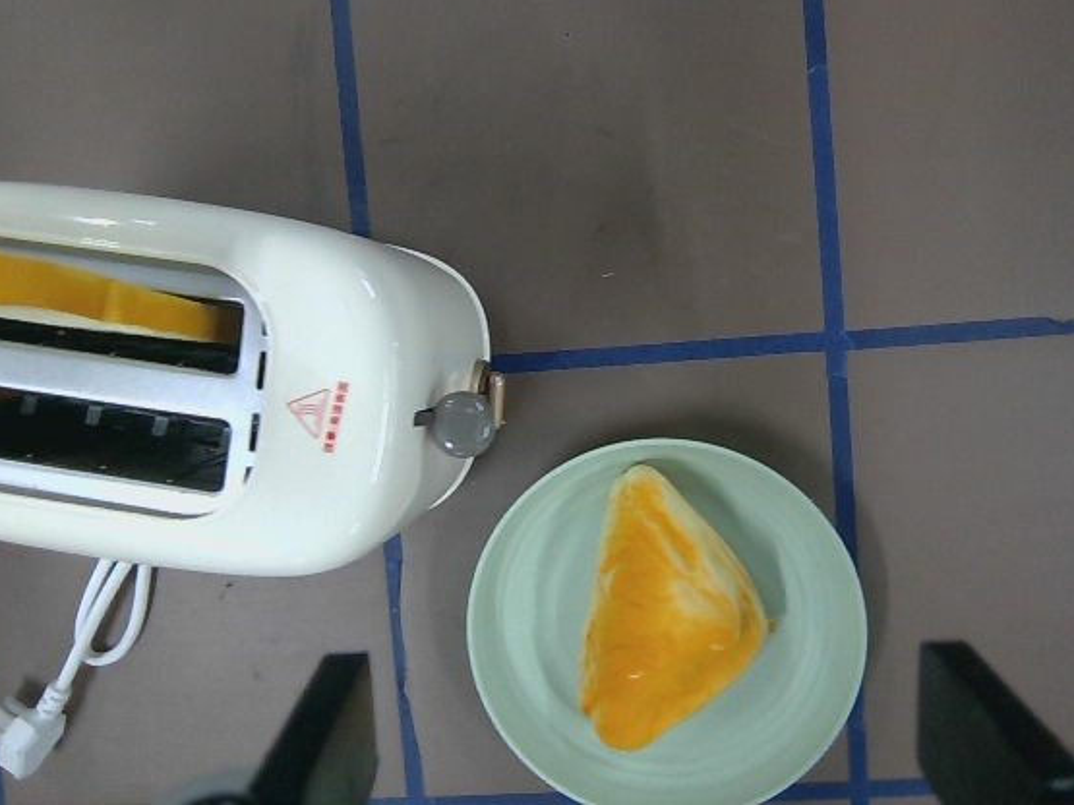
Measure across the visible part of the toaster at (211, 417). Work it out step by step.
Physical size ≈ 12.9 cm
Edges: (194, 570), (236, 209)
Size in pixels = sqrt((236 - 194)^2 + (570 - 209)^2) = 363 px
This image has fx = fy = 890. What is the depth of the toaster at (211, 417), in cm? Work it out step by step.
Distance from the camera = focal length * physical size / size in pixels = 890 * 12.9 / 363 = 31.6 cm
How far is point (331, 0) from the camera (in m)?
0.462
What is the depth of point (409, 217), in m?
0.468
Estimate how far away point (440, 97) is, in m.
0.462
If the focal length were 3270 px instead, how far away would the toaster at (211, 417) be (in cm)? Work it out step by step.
Distance from the camera = focal length * physical size / size in pixels = 3270 * 12.9 / 363 = 116.2 cm
